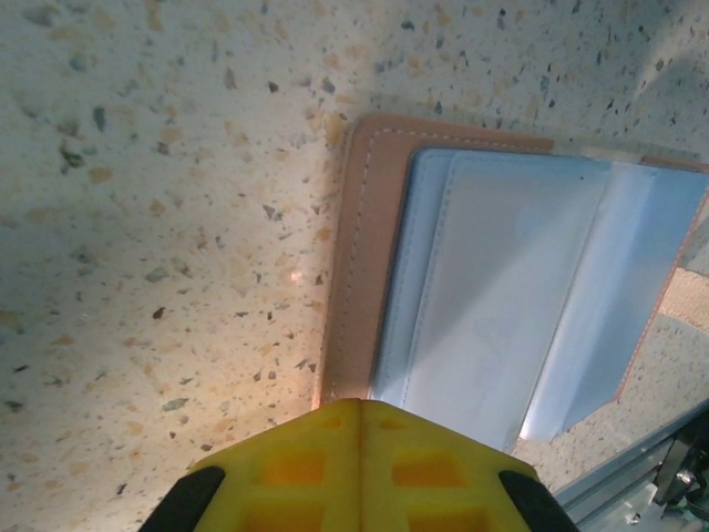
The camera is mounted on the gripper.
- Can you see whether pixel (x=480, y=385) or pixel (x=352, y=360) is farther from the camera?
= pixel (x=480, y=385)
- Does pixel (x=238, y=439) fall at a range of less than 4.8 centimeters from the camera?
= No.
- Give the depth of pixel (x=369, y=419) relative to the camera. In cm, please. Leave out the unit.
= 7.9
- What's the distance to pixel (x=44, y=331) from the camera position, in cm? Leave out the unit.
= 6.5
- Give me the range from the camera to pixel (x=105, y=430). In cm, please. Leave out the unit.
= 7.6
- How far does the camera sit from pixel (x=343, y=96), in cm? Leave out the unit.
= 7.7
